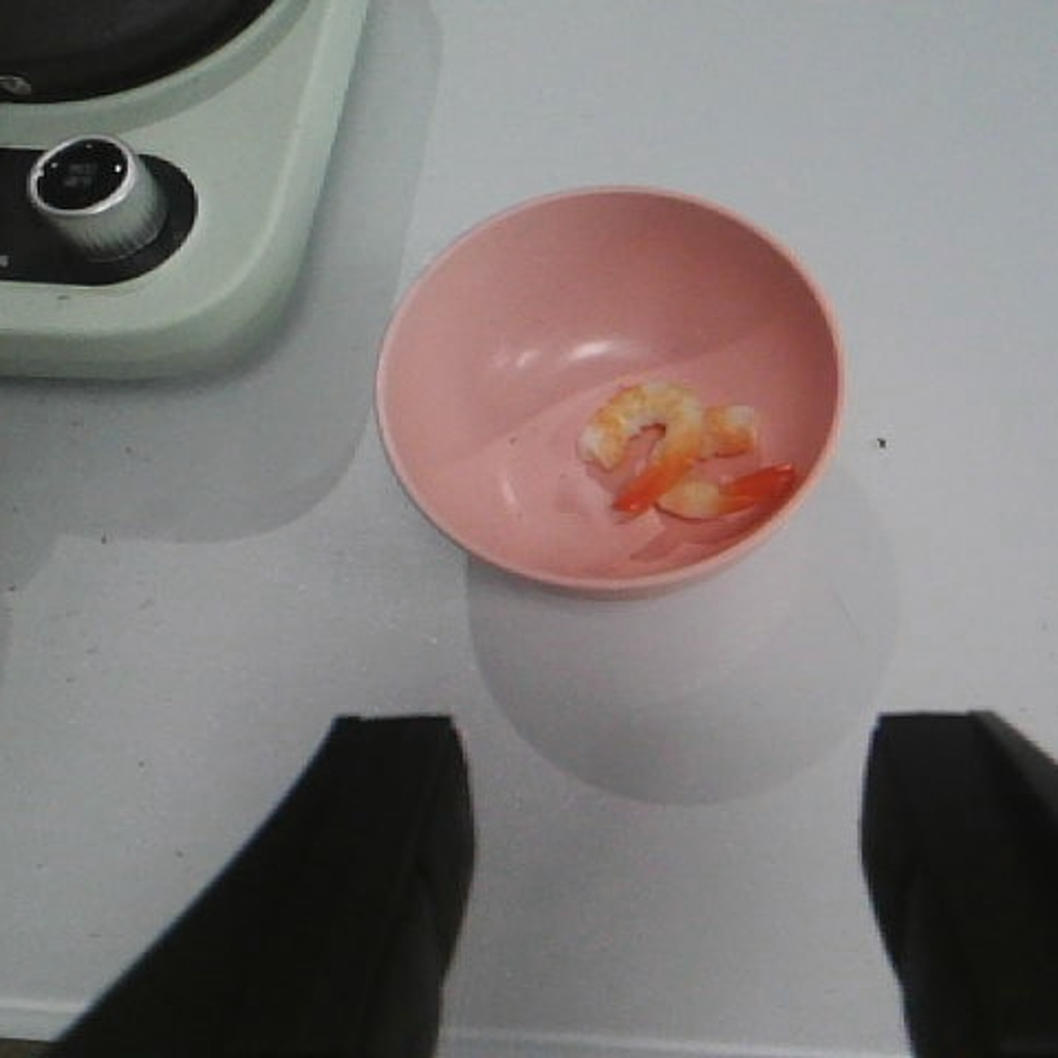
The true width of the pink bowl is 13 cm.
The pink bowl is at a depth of 36 cm.
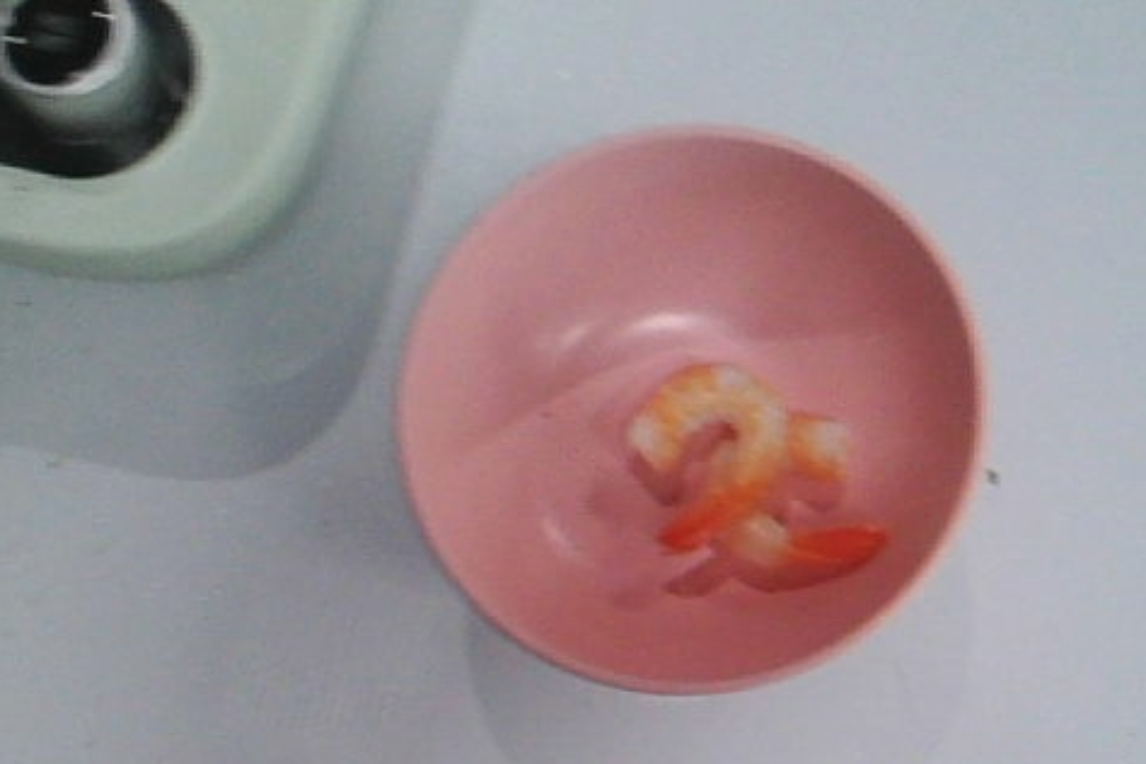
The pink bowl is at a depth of 31 cm.
